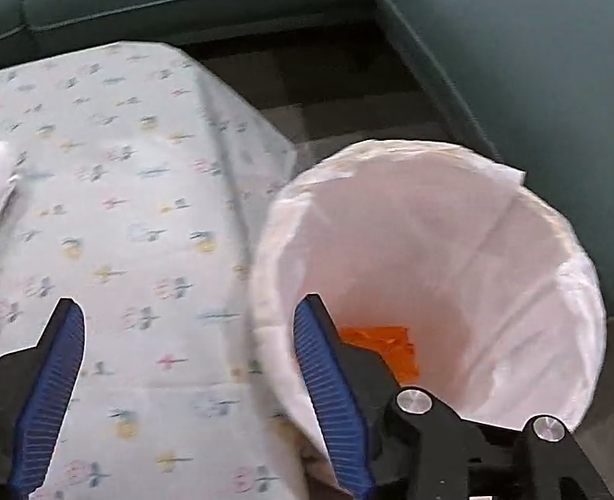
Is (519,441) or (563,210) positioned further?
(563,210)

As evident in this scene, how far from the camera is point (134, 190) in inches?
13.93

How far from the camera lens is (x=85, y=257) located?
1.044 ft

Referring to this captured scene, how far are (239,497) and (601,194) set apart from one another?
0.50 meters

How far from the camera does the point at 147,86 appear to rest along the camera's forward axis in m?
0.42

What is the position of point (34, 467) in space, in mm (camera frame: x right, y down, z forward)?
(-47, 43, 73)

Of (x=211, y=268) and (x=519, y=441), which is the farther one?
(x=211, y=268)

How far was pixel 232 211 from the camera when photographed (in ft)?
1.16

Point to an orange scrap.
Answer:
(380, 344)

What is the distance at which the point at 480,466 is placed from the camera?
0.259 ft

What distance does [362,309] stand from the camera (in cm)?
48.5

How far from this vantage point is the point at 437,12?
26.99 inches

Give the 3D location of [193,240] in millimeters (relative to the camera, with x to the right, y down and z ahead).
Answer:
(-79, -6, 333)

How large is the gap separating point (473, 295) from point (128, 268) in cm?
31.2

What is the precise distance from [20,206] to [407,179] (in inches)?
12.31

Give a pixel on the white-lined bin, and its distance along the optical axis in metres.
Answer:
(433, 275), 0.464 metres

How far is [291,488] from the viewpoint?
0.828ft

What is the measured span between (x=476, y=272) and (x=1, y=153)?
0.43 meters
